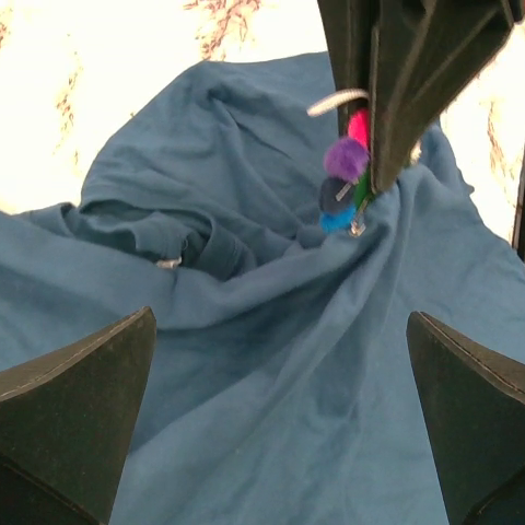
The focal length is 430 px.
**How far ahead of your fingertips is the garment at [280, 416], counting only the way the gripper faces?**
3.0 centimetres.

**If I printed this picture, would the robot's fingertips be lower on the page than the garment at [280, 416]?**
No.

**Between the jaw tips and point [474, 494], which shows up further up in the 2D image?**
The jaw tips.

